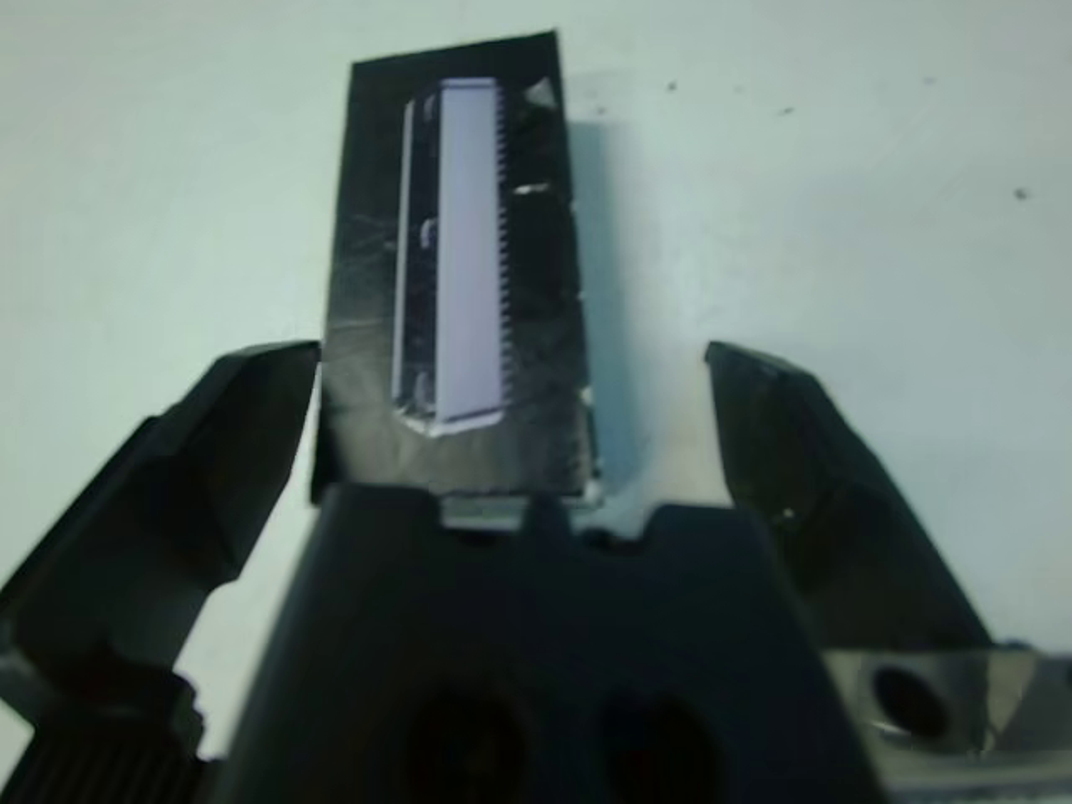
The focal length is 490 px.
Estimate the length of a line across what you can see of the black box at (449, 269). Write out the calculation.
True size ~ 5.9 cm
Opposite edges: (332, 271), (576, 267)
Size in pixels = sqrt((576 - 332)**2 + (271 - 267)**2) = 244 px
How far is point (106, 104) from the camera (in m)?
0.202
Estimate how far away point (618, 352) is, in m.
0.127
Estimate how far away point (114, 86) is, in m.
0.204
